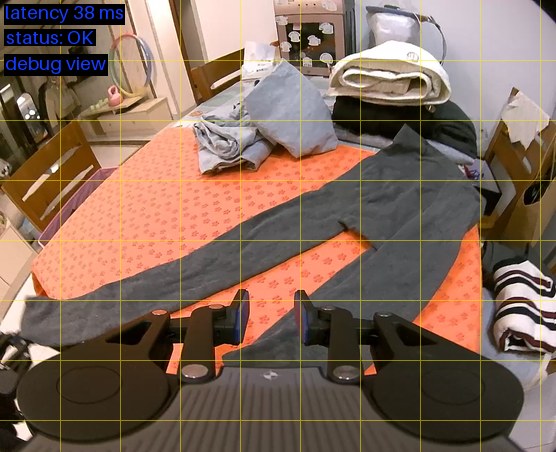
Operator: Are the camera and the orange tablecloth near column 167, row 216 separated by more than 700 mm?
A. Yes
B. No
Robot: B.
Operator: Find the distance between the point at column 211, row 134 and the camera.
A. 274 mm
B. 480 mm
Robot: B.
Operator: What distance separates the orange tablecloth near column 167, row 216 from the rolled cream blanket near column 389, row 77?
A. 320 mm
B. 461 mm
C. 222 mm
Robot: B.
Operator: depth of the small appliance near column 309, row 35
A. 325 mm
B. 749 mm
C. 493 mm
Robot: B.
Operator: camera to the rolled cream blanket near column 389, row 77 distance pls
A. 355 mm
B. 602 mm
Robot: A.
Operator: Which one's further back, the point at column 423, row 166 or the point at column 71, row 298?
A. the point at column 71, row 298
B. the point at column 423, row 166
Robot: B.
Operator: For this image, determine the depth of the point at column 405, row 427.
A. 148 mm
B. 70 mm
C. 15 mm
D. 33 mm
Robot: D.
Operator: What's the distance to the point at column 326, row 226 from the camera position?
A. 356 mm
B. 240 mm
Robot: A.
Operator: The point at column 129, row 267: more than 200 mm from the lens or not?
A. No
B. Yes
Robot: B.
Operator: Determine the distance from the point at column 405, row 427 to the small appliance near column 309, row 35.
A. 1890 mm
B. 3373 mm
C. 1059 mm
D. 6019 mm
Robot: C.
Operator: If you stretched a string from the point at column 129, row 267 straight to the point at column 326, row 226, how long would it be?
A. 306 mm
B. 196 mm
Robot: A.
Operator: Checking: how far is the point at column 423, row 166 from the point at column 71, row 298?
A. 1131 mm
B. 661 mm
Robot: B.
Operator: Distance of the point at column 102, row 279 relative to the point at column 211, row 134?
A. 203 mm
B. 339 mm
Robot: B.
